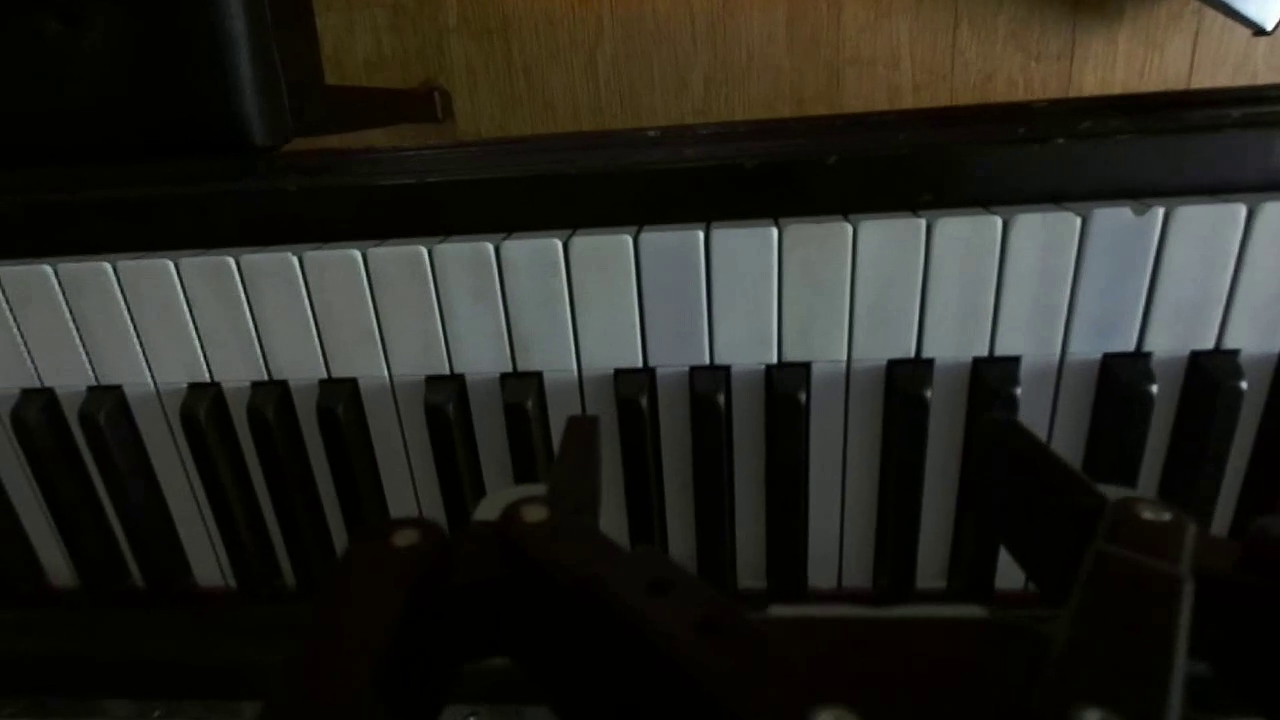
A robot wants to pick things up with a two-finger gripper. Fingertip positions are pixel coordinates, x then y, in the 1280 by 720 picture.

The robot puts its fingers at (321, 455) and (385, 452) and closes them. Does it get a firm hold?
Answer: Yes

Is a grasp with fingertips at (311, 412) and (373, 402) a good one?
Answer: Yes

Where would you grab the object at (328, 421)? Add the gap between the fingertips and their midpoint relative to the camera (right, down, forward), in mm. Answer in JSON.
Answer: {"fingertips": [[319, 449], [386, 447]], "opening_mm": 27, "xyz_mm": [-111, 33, 278]}

